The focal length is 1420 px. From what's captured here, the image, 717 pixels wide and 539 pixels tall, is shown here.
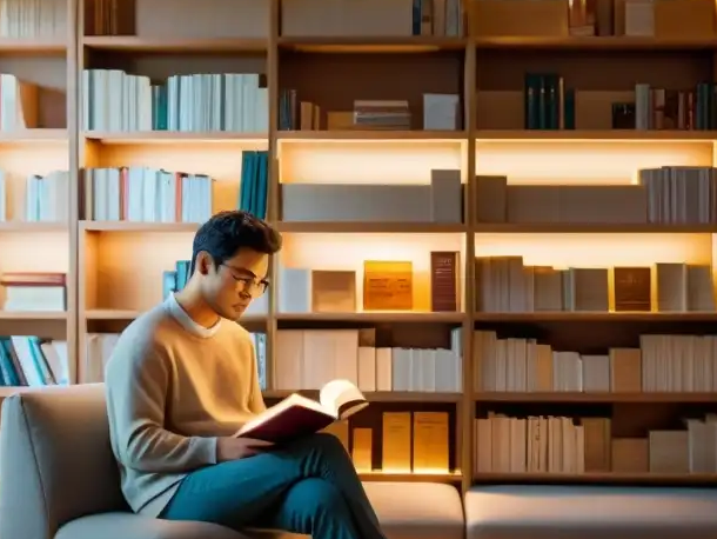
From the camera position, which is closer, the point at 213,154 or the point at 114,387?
the point at 114,387

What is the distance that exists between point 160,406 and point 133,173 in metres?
1.62

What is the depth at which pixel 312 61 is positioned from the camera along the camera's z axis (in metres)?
6.03

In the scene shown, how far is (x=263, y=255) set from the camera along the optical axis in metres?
4.56

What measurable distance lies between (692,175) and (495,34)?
99 cm

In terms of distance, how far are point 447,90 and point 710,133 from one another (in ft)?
3.65

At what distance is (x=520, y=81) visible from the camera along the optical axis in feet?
19.7

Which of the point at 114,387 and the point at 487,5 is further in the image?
the point at 487,5

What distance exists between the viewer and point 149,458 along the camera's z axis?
172 inches

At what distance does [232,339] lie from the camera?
4784mm

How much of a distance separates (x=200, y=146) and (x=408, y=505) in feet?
5.99

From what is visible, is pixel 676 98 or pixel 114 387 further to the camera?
pixel 676 98

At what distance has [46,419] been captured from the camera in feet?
15.0

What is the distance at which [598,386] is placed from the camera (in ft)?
18.7

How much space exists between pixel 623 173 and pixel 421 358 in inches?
46.2

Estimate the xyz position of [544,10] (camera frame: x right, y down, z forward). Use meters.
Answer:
(0.76, -1.06, 5.79)

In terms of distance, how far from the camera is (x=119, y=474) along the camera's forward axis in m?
4.68

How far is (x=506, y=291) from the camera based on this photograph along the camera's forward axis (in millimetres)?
5715

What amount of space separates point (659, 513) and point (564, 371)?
77 cm

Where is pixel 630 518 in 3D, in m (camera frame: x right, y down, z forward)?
(0.99, 0.91, 5.12)

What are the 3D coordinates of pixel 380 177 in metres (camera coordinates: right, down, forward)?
(0.09, -0.39, 6.03)
